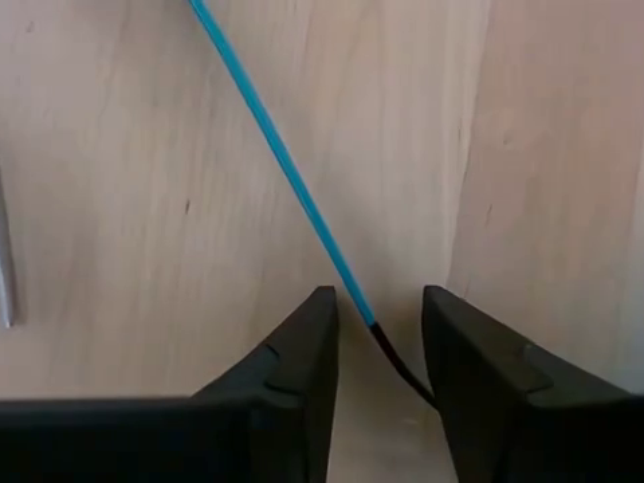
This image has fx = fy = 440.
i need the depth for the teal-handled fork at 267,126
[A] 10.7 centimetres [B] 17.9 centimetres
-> A
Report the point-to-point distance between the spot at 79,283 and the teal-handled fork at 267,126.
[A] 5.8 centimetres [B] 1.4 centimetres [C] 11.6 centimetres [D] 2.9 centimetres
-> A
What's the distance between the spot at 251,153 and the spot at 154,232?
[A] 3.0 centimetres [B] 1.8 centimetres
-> A
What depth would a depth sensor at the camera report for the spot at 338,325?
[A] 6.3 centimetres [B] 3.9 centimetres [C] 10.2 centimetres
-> C
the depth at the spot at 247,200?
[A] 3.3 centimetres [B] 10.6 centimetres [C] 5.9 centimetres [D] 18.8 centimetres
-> B
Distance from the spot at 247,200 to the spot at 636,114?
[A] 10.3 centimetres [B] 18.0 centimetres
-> A
